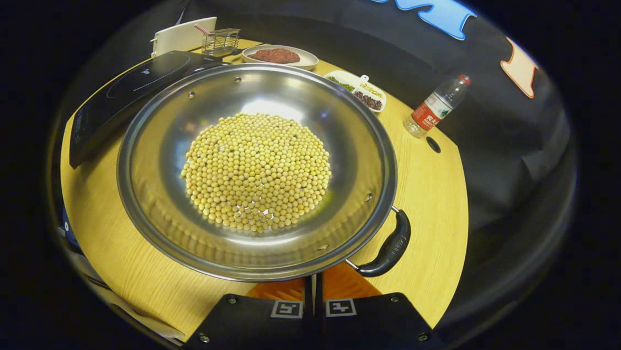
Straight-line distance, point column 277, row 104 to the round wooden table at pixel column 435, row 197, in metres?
That's roughly 0.324m.
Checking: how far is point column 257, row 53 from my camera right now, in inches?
That's 14.3in.
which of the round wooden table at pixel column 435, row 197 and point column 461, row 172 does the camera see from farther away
Farther: point column 461, row 172
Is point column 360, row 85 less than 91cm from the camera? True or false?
True
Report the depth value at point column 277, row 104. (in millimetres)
Roughly 215mm.
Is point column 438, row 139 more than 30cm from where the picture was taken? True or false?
True
